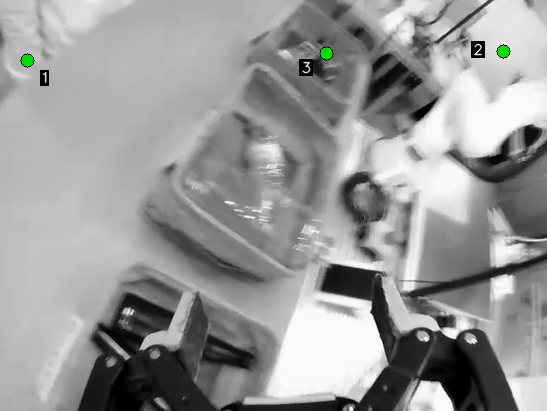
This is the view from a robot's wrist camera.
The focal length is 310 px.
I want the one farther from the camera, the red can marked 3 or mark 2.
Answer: mark 2
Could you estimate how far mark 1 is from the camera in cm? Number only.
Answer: 42.7
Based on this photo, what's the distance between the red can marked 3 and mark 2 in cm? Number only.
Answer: 271.2
